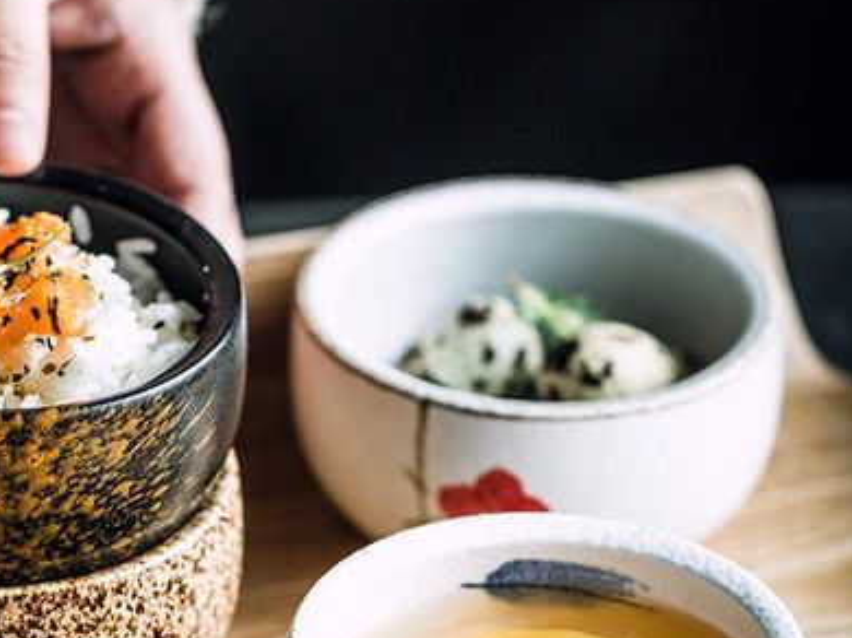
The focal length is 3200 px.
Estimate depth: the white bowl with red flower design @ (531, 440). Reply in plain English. Relative to the camera, the white bowl with red flower design @ (531, 440) sits at a depth of 77.2 cm.
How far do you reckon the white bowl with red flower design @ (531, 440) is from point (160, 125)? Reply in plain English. As the crow flies, the white bowl with red flower design @ (531, 440) to point (160, 125) is 15.9 cm.
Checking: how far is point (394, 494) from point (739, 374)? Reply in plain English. The Euclidean distance from point (394, 494) to point (739, 374) measures 9.0 cm.
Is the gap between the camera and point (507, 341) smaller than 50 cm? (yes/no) No
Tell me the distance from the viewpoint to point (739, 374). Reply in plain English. Point (739, 374) has a depth from the camera of 78.6 cm.
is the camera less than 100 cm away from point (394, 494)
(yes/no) Yes
